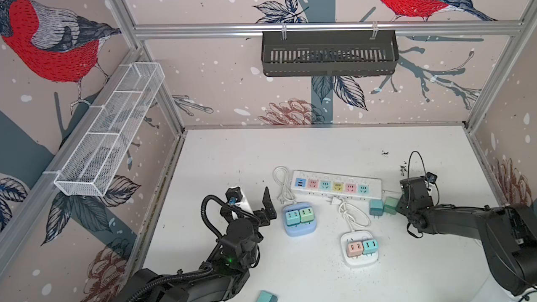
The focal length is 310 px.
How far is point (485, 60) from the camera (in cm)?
105.4
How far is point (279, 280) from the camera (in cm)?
86.1
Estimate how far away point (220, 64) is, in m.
1.07
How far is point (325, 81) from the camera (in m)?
1.13
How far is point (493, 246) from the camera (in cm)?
49.7
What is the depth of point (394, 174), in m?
1.09
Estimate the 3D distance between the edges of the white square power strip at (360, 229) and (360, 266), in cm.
10.6
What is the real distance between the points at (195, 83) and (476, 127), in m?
1.12
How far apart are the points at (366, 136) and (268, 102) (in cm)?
41.0
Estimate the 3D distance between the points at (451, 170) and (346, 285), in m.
0.55
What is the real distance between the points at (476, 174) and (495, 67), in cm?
37.9
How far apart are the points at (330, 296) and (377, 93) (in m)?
0.73
